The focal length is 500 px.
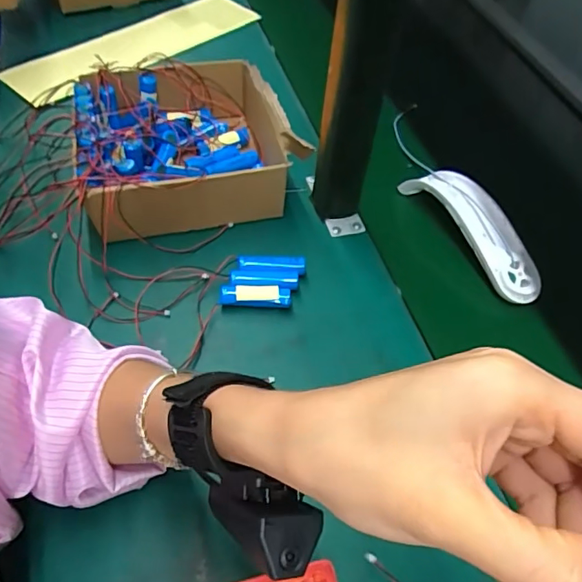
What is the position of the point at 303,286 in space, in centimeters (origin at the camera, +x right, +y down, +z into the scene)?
(1.2, -0.4, 51.2)

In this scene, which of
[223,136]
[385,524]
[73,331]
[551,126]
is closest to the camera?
[385,524]

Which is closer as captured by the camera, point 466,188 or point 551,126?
point 466,188

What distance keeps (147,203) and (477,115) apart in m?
1.308

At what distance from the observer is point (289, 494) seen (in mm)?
233

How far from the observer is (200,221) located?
0.535 metres

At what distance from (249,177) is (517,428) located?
0.406 metres

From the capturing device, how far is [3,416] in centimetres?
26.3

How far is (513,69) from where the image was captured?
1387 mm

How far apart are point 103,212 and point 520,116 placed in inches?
53.90

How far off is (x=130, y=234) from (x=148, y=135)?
117mm

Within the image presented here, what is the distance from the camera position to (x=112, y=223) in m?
0.496

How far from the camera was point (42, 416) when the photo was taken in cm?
28.5

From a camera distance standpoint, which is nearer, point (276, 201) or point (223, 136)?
point (276, 201)

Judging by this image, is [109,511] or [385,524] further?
[109,511]

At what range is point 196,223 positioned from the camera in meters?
0.533

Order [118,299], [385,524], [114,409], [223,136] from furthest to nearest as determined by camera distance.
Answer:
[223,136] > [118,299] > [114,409] > [385,524]

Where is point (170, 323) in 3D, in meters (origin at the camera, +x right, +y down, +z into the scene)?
(-0.117, 0.032, 0.481)

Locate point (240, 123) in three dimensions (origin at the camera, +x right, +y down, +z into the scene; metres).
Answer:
(-0.062, -0.202, 0.622)

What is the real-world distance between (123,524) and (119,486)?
0.056m

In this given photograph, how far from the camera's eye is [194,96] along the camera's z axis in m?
0.598

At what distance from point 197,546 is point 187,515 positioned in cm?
2.3

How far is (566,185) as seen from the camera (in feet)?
5.105
